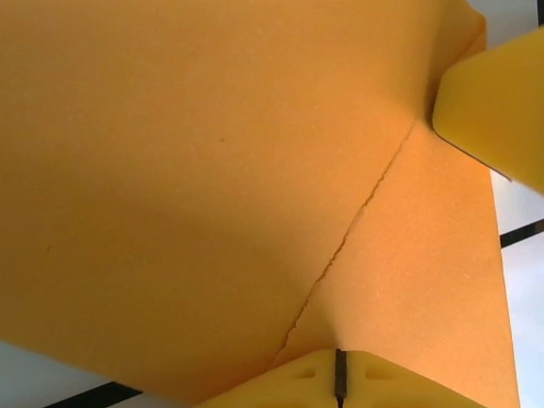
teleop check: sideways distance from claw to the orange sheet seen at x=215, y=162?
0.9 inches left
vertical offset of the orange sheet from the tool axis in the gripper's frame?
1.8 inches up
